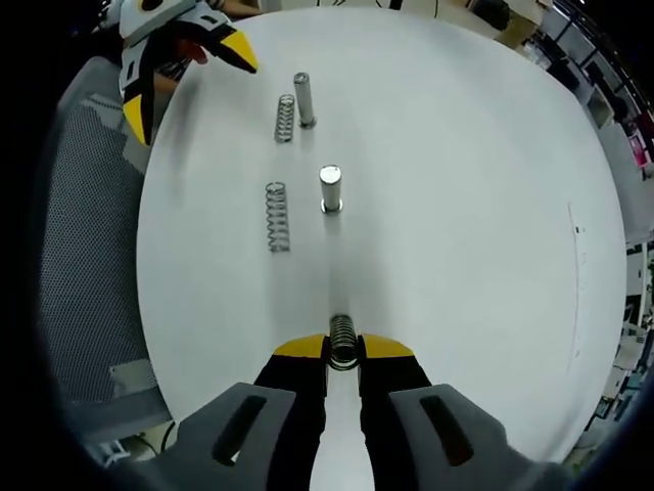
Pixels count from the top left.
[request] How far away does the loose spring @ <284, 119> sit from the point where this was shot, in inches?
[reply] 7.1 inches
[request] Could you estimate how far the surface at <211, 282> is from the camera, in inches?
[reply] 6.2 inches
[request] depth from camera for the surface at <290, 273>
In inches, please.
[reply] 6.3 inches
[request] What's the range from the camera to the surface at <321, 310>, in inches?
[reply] 6.1 inches
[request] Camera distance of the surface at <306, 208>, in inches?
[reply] 6.6 inches
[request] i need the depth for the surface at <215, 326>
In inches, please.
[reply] 6.0 inches
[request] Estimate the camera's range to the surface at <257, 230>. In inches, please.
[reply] 6.5 inches
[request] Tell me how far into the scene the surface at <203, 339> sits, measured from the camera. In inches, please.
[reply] 5.9 inches
